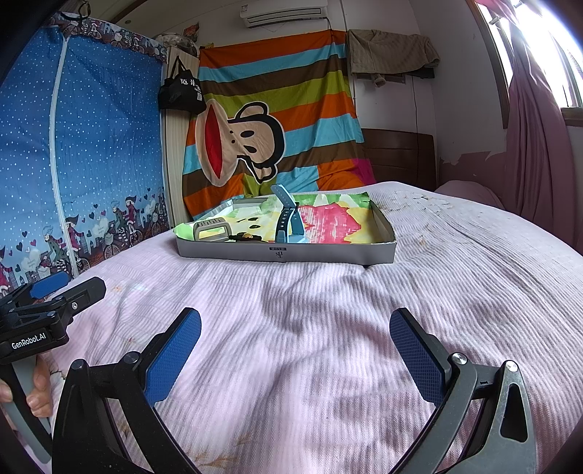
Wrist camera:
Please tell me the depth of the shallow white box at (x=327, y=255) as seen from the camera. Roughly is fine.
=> 30 cm
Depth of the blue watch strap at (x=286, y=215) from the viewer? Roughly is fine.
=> 32 cm
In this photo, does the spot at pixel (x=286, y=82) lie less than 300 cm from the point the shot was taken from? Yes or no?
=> Yes
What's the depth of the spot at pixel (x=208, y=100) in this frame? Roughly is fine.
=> 134 cm
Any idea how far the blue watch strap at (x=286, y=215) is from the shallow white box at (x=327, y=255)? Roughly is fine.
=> 8 cm
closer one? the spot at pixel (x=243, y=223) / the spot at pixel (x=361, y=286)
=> The spot at pixel (x=361, y=286)
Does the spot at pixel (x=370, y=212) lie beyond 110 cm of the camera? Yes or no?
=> No
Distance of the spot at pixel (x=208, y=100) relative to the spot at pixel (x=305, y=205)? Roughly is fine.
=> 146 cm
